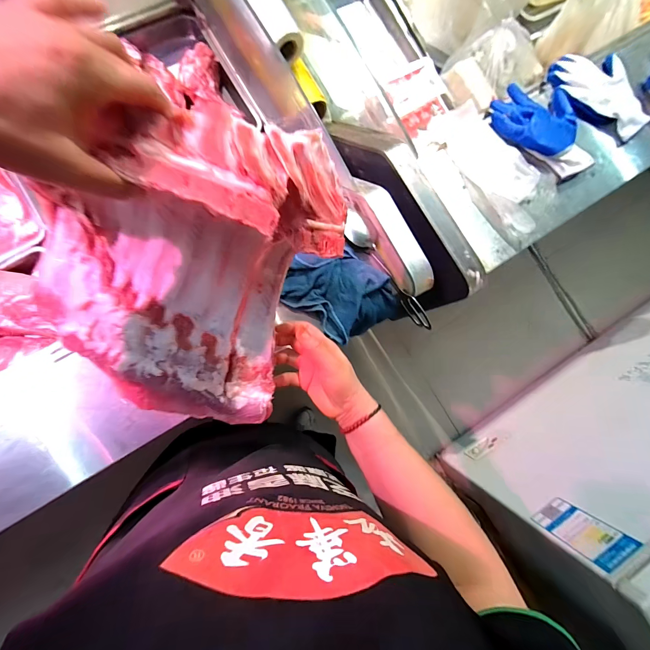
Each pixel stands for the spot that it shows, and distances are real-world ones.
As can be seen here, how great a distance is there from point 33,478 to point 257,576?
1.878ft

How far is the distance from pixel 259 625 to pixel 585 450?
44.39 inches

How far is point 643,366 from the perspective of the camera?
3.467ft

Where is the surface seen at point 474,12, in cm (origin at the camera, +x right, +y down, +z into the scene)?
(34.1, -71.4, 71.7)

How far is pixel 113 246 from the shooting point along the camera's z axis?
1.061 ft

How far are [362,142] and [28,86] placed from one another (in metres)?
0.52

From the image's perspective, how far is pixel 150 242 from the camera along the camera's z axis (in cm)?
32.5

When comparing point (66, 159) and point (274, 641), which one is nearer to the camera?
point (274, 641)

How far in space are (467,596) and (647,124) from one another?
84.6cm

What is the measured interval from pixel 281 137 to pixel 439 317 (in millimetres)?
1302

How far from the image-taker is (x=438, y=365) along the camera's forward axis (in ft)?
4.67

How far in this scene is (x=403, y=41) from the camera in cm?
83.3

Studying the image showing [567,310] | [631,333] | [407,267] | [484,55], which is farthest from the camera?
[567,310]

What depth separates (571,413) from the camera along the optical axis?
107.5 cm

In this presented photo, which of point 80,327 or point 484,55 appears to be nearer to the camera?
point 80,327

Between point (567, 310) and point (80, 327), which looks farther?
point (567, 310)

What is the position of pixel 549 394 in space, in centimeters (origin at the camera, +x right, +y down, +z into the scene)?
(87.3, 27.1, 122.0)

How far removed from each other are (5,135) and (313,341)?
282 mm

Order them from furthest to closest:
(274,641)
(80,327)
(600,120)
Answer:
(600,120) > (80,327) > (274,641)

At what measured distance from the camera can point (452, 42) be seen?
2.523 ft

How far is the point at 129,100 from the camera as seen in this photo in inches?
8.37

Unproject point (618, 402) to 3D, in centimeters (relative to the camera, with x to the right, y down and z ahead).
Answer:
(89.6, 23.6, 95.6)

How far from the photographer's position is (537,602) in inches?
39.93
